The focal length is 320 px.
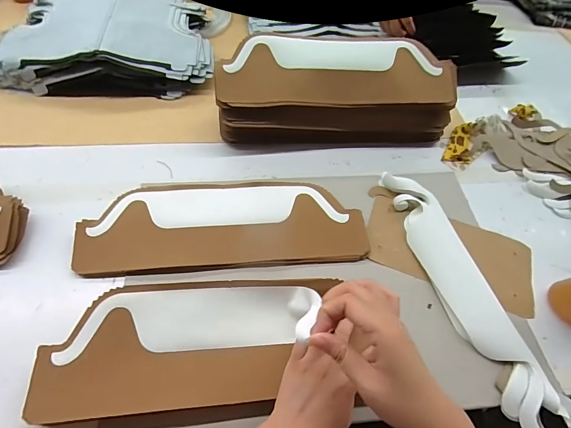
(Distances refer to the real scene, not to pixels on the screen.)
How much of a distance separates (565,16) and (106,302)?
129.4 cm

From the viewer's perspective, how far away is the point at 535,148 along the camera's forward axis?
62.0 cm

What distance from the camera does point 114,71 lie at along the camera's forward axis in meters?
0.604

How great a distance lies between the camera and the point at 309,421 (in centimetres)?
31.0

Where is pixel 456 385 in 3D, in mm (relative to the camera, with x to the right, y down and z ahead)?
(209, 209, 395)

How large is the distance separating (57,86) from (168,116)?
216 millimetres

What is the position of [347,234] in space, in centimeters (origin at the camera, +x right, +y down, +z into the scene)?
(9.4, 3.2, 49.5)

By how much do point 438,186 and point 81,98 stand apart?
0.695m

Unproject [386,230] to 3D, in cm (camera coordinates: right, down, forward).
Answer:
(16.1, 2.6, 51.5)

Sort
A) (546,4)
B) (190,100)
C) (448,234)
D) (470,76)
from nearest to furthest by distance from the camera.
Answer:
(448,234) < (190,100) < (470,76) < (546,4)

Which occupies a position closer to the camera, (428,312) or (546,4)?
(428,312)

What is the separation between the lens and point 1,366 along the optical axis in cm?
37.8

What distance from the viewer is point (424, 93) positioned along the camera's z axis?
22.30 inches

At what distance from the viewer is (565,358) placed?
42.2 centimetres

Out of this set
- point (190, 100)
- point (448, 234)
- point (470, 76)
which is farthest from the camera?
point (470, 76)

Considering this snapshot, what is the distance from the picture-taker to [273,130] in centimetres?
57.7

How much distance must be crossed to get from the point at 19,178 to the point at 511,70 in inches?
39.68

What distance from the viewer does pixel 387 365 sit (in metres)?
0.249

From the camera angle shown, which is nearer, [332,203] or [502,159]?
[332,203]

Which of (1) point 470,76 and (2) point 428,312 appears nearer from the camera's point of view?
(2) point 428,312

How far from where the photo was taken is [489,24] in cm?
78.7

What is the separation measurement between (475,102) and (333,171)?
15.88 inches

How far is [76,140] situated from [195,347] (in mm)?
441
